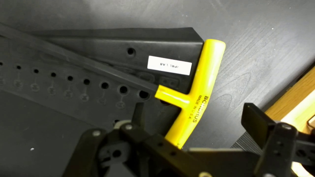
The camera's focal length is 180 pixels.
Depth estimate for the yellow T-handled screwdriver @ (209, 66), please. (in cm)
The yellow T-handled screwdriver @ (209, 66) sits 16.0 centimeters from the camera.
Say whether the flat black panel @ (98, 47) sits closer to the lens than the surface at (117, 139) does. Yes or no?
No
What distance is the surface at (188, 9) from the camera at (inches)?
Along the camera's viewing axis, the surface at (188, 9) is 8.0 inches out.
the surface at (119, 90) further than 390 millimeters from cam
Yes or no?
No
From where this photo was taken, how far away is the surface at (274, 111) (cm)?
From where the picture was taken, the surface at (274, 111) is about 26.8 centimeters away.
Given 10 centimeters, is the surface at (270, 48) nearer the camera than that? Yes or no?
No
